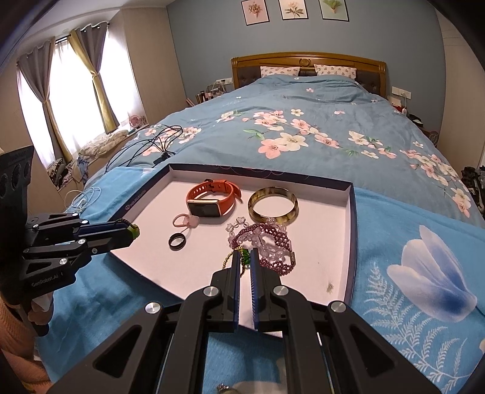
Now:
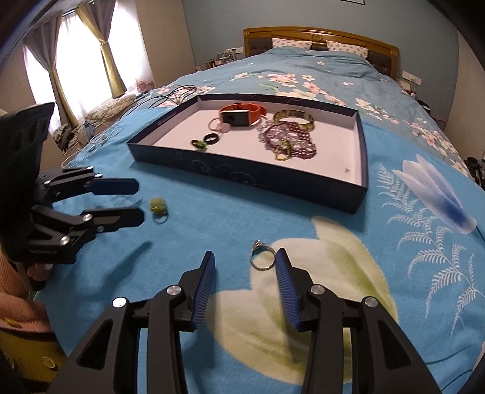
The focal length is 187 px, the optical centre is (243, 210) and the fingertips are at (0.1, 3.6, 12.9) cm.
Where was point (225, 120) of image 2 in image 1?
[193, 211]
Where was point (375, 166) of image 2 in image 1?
[367, 268]
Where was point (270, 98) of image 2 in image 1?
[247, 171]
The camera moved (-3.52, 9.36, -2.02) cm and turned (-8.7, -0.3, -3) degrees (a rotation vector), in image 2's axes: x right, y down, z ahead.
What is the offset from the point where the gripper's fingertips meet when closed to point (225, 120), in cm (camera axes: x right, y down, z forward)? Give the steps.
Match in image 1: (193, 211)
Lens distortion: too large to triangulate
Estimated depth ≈ 25.1 cm
Right of the camera ≈ -2.6 cm
Down from the camera ≈ -13.1 cm
Offset = (right, down, depth) − fingertips = (-2.6, -13.1, 25.1) − (0.1, 3.6, 12.9) = (-2.7, -16.7, 12.2) cm
Is that point where the fingertips would close? no
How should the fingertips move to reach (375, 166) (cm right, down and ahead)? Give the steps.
Match in image 1: (367, 268)
Lens distortion: too large to triangulate
Estimated depth ≈ 17.6 cm
Right of the camera ≈ 15.6 cm
Down from the camera ≈ -5.2 cm
Offset = (right, down, depth) − fingertips = (15.6, -5.2, 17.6) − (0.1, 3.6, 12.9) = (15.5, -8.8, 4.7) cm
Is that point where the fingertips would close? no
